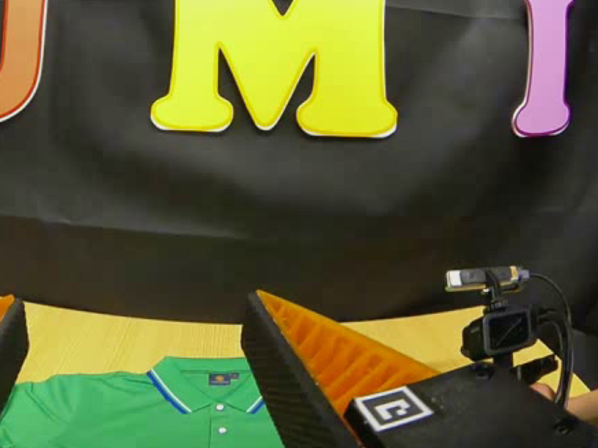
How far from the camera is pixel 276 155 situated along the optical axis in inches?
21.61

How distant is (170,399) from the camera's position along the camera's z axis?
453 mm

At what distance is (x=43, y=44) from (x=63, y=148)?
0.548 feet

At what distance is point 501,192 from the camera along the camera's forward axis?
0.645 metres

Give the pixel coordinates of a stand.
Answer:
[497, 324]

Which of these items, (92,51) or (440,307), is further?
(440,307)

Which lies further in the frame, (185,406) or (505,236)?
(505,236)

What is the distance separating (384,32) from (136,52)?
13.01 inches

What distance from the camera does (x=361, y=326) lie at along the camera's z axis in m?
0.676

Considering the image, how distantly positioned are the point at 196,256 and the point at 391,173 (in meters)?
0.290

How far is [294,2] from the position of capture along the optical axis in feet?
1.606

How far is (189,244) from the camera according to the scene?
0.572m

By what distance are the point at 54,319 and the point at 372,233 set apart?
0.471 meters

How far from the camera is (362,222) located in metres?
0.610

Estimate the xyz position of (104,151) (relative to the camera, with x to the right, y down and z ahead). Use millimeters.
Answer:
(-245, -102, 510)

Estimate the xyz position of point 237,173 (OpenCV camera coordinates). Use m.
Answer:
(-0.077, -0.072, 0.546)

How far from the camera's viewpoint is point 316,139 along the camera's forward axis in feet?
1.814

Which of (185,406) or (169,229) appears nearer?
(185,406)
